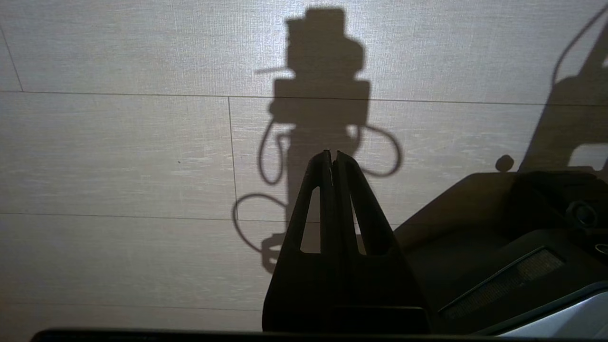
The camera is 17 inches above the floor.
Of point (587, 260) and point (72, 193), point (72, 193) is lower.
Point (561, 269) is 9 inches above the floor.
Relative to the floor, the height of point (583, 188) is 4 inches.
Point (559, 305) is 9 inches above the floor.
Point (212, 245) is 0 inches above the floor.
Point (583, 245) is 8 inches above the floor.
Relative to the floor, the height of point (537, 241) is 7 inches.
